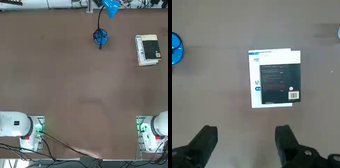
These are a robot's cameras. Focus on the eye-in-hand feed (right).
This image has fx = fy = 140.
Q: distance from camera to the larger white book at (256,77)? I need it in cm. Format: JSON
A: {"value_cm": 56}
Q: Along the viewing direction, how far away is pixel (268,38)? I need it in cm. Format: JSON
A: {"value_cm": 58}
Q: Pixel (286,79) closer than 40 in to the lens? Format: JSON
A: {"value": true}
